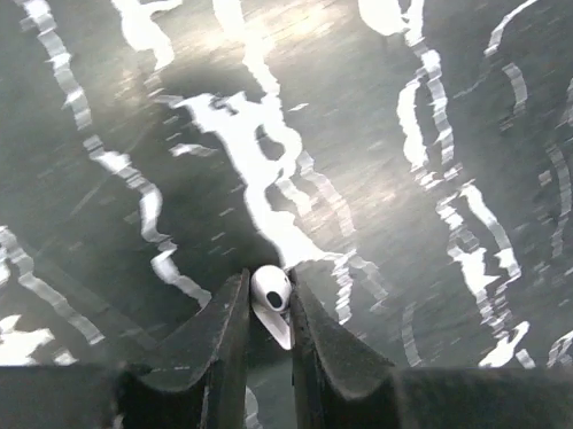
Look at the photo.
Point <85, 64> is at a depth of 12.7 centimetres.
Point <24, 64> is at a depth of 12.4 centimetres.
Point <400, 49> is at a depth of 14.1 centimetres.
Point <30, 1> is at a depth of 12.1 centimetres.
Point <126, 270> is at a depth of 14.2 centimetres.
Point <389, 240> is at a depth of 15.6 centimetres.
The depth of point <566, 40> is 15.0 centimetres.
